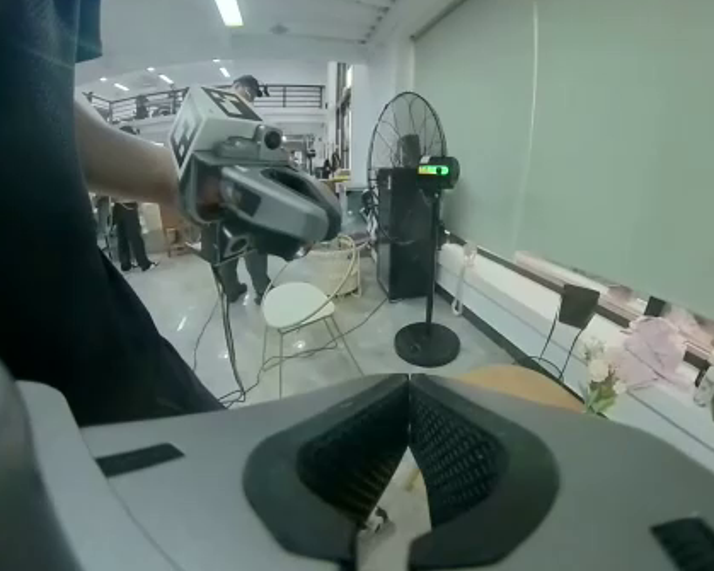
Can you tell how much farther the camera is from pixel (270,41) than from pixel (440,16)? -> 3.1 ft
What's the camera depth reading for pixel (598,353)? -> 1.2 ft
whether pixel (343,55) is farther from the viewer than pixel (222,336) -> Yes
how far away is pixel (428,322) from pixel (343,55) -> 11.6 ft
